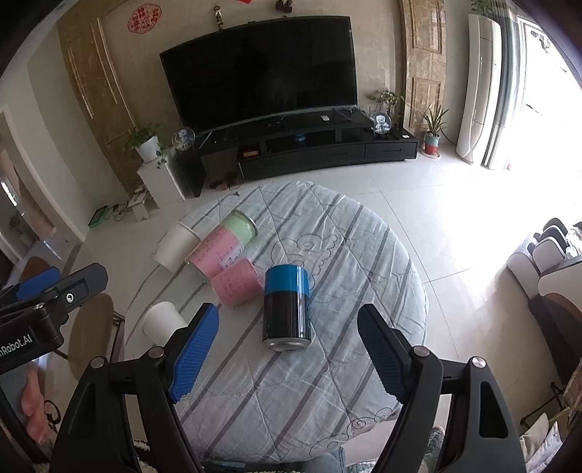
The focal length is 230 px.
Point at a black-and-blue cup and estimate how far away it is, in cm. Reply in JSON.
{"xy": [286, 319], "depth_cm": 27.1}
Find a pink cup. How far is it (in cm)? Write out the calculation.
Location: (237, 285)
Endpoints: (227, 267), (246, 301)
Size in pixels = sqrt((246 - 227)^2 + (301 - 267)^2) = 39 px
Actual size ≈ 5.8 cm
Distance = focal length * actual size / size in pixels = 230 * 5.8 / 39 = 34.2 cm
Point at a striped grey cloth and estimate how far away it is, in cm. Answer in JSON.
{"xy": [257, 404], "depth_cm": 25.0}
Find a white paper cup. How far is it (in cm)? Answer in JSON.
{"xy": [180, 238], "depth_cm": 39.3}
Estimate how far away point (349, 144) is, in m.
1.590
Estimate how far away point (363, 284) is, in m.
0.339
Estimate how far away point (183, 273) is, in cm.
40.7
